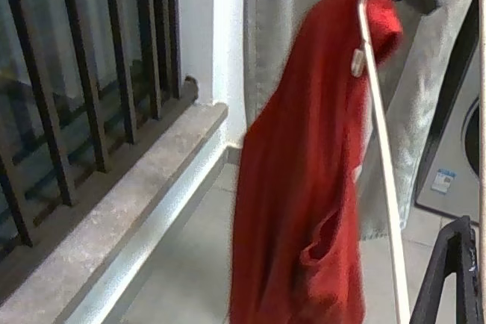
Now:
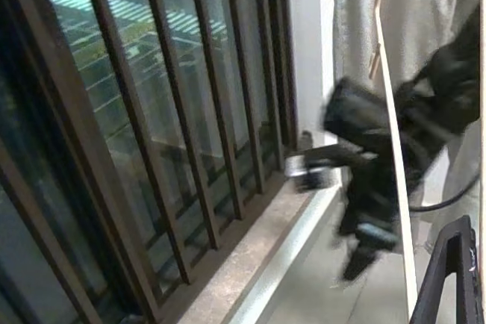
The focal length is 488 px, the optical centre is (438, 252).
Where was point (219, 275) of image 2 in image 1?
[74, 236]
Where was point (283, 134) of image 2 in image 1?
[161, 76]
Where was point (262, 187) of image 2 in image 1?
[133, 136]
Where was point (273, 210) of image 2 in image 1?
[147, 164]
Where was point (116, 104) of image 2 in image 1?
out of view
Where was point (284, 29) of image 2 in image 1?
out of view
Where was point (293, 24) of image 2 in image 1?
out of view
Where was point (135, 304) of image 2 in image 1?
out of view
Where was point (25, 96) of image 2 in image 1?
out of view
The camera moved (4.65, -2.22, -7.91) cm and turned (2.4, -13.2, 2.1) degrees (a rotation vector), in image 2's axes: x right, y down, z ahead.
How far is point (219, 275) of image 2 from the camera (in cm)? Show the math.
Same point in image 1: (74, 236)
Lens distortion: small
Without the rotation = (74, 236) rotated by (-2.4, 13.2, -2.1) degrees = (226, 267)
Disparity in y = 267 - 275 = -8 px, too small to triangulate
Depth: about 131.7 cm
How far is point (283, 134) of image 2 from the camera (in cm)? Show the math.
Same point in image 1: (161, 76)
Lens distortion: small
Without the rotation = (161, 76) rotated by (-2.4, 13.2, -2.1) degrees = (292, 121)
Disparity in y = 121 - 134 = -13 px
Pixels from centre = 121 - 252 = -131 px
Depth = (focal length * move down - pixels from centre * move ahead) / disparity = (488 * (-2.22) - (-131) * (-7.91)) / (-13) = (-1083.36 - 1036.21) / (-13) = -2119.57 / (-13) = 163.0 cm
